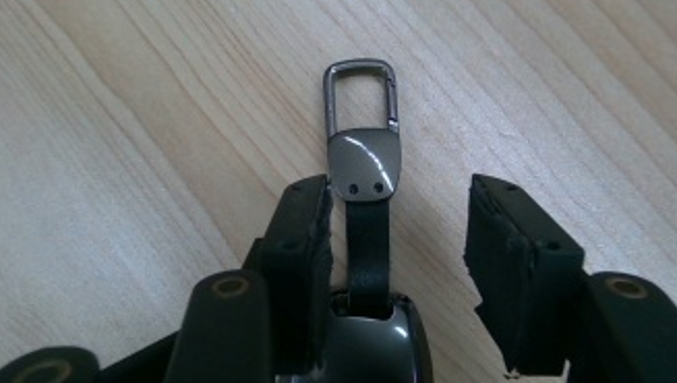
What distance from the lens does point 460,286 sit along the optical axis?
5.09 inches

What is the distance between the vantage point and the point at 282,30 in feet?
0.460

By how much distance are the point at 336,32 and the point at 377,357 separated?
0.311 ft

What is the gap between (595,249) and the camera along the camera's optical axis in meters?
0.127

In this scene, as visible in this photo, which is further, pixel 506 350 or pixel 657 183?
pixel 657 183

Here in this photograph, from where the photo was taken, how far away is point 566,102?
0.131m

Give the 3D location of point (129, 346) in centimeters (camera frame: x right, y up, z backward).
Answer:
(-6.1, -4.5, -13.5)

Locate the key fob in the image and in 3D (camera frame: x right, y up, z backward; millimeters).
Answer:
(363,373), at (6, -45, -111)

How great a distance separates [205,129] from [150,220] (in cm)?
3.2

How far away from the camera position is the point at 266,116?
138 mm

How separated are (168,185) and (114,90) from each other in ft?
0.115

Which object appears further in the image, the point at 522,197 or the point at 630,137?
the point at 630,137

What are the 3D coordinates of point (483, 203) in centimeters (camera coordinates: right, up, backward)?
(2.9, -0.2, -9.0)

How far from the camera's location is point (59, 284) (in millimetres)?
138

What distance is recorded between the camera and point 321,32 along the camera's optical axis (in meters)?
0.139

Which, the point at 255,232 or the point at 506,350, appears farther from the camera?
the point at 255,232

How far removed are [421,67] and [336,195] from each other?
0.154 ft

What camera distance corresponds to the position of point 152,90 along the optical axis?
0.142m
